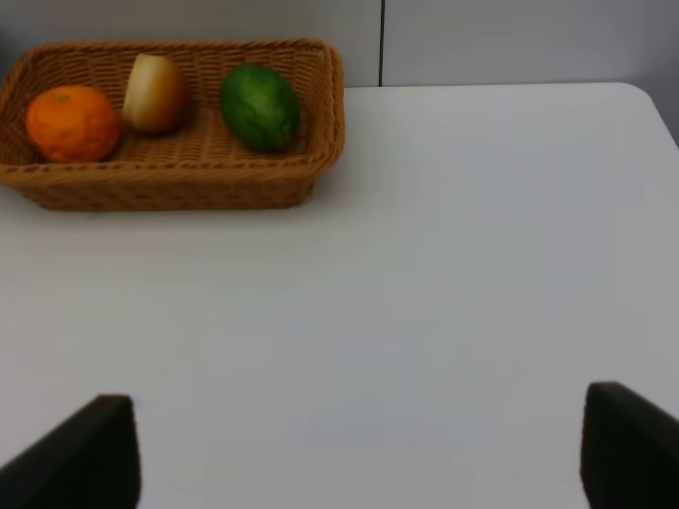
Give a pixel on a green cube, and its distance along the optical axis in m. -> This image doesn't seem to have a green cube in it.
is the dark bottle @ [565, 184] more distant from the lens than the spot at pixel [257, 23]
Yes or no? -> This image doesn't seem to have a dark bottle in it.
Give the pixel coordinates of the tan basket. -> [160, 186]
